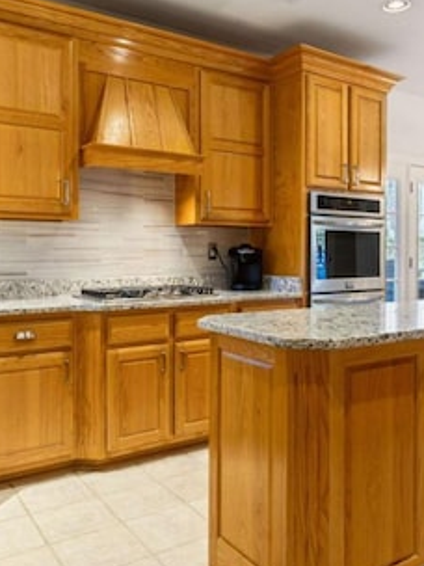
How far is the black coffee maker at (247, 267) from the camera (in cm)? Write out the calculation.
Edge pixels: (244, 243), (244, 291)
Physical size ≈ 33.1 cm
Size in the image = 291 − 243 = 48 px
Focal length ≈ 560 px
Depth = focal length × physical size / size in the image = 560 × 33.1 / 48 = 386.2 cm
